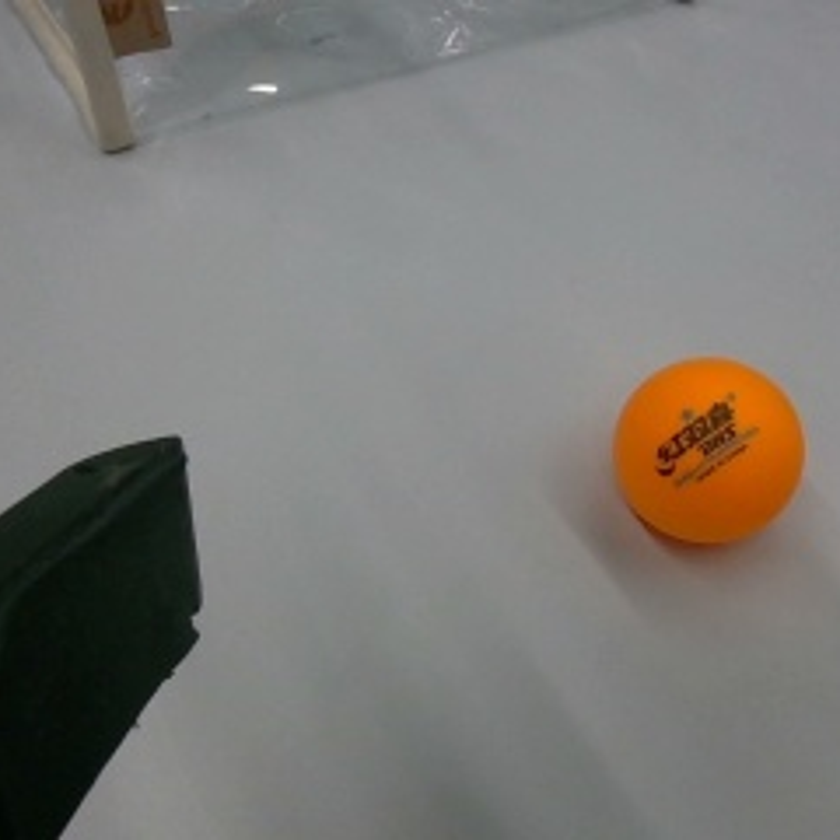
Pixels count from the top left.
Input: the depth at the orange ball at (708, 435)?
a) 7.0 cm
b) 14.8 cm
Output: b) 14.8 cm
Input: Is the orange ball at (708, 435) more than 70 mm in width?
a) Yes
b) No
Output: b) No
